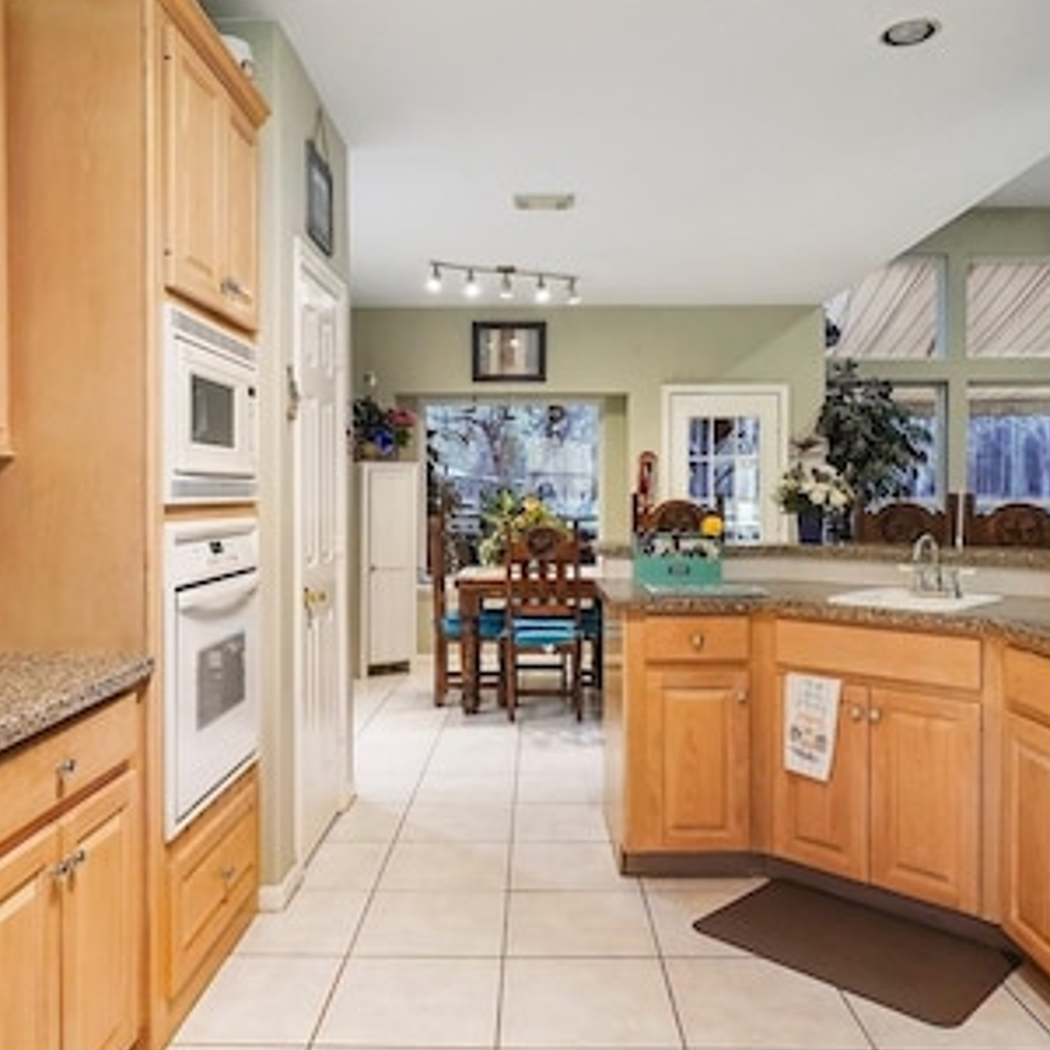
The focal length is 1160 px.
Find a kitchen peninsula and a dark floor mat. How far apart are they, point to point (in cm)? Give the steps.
Kitchen peninsula: pixel (915, 754), depth: about 315.2 cm
Dark floor mat: pixel (862, 950), depth: about 307.0 cm
Difference in the image plane: about 52.9 cm
Depth difference = 315.2 - 307.0 = 8.2 cm
Straight-line distance = sqrt(difference in the image plane^2 + depth difference^2) = sqrt(52.9^2 + 8.2^2) = 53.5 cm
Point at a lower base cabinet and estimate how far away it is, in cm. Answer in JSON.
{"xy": [29, 967], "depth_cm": 197.2}
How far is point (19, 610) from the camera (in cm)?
247.3
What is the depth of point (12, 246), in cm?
248.4
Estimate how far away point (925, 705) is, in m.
3.120
